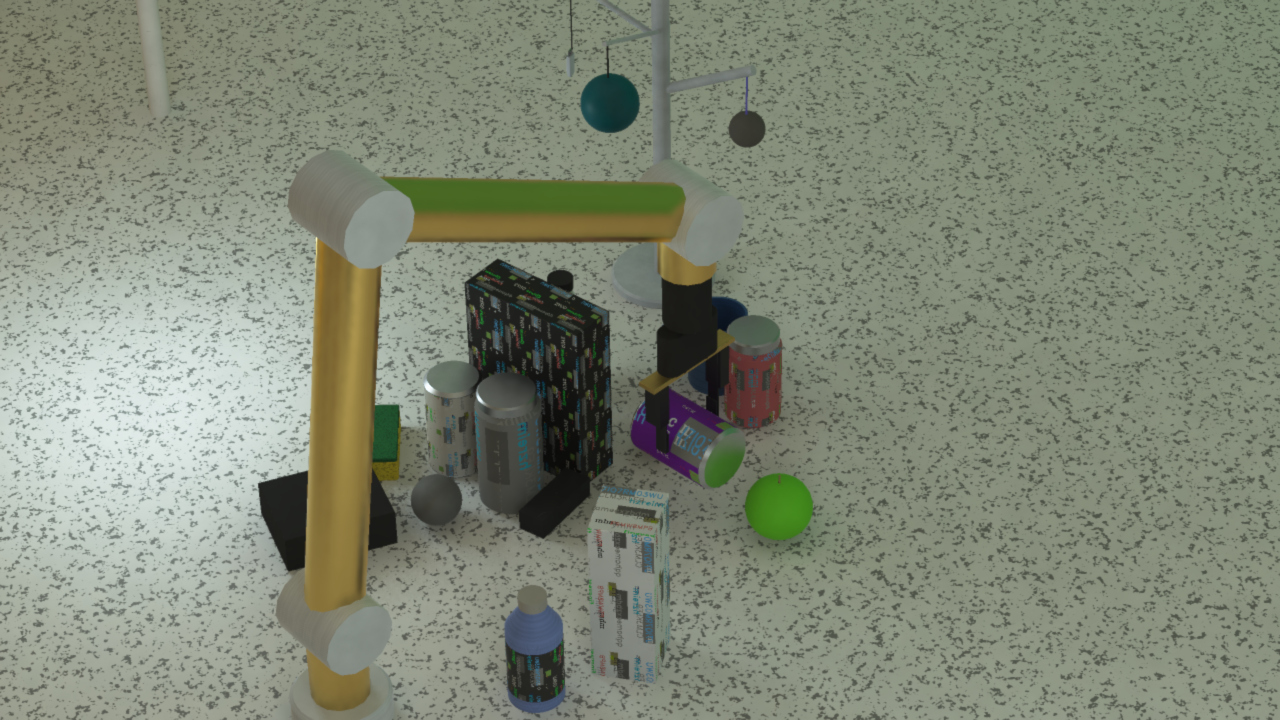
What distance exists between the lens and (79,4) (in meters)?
4.419

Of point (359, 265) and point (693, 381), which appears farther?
point (693, 381)

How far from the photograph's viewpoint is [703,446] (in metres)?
3.437

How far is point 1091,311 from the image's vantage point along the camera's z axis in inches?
151.26

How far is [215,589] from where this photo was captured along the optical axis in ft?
11.398

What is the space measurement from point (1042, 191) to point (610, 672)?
40.24 inches

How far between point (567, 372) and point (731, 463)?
8.08 inches

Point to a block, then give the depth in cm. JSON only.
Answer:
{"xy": [554, 503], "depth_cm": 354.0}

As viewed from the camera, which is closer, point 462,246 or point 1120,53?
point 462,246

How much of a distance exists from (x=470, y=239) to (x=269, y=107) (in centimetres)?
120.6

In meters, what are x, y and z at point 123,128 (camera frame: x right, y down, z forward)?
(-0.671, -0.301, 4.178)

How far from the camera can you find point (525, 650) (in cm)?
326.5

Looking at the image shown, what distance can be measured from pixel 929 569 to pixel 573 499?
40.1cm

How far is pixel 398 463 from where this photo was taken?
3617 mm

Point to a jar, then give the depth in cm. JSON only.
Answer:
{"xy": [754, 372], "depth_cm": 362.0}

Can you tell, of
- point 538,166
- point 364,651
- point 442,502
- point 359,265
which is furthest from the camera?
point 538,166

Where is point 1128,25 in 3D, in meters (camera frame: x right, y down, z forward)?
(0.659, -0.451, 4.341)

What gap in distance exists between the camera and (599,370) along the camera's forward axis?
11.576ft

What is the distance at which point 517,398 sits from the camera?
348.3 centimetres
